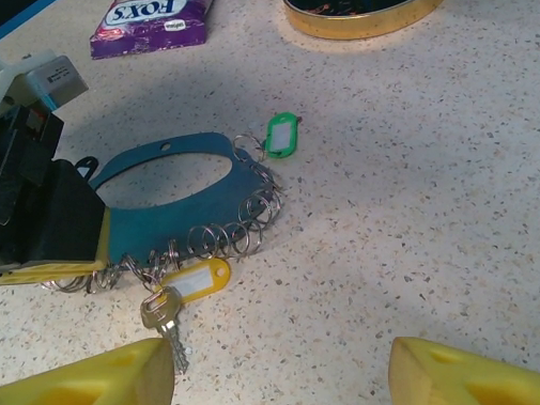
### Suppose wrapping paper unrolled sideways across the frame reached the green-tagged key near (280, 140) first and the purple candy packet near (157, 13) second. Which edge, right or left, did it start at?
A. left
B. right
B.

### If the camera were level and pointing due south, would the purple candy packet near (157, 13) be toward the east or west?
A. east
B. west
A.

